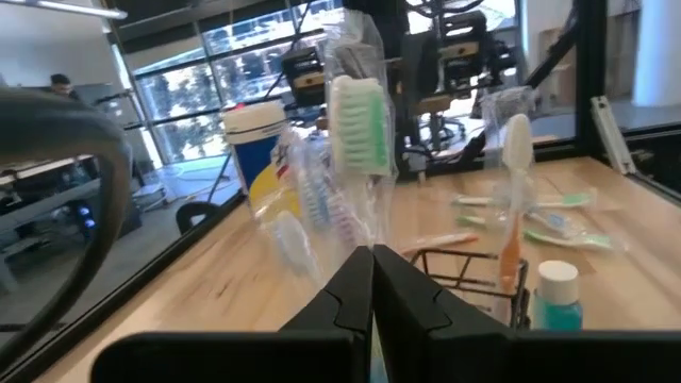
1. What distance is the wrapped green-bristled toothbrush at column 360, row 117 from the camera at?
4.7 inches
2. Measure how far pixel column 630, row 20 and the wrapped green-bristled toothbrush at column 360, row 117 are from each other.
204.9 inches
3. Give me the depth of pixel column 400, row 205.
23.8 inches
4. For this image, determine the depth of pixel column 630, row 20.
148.6 inches
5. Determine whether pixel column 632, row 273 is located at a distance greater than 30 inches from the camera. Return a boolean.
False
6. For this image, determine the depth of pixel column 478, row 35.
11.6 inches
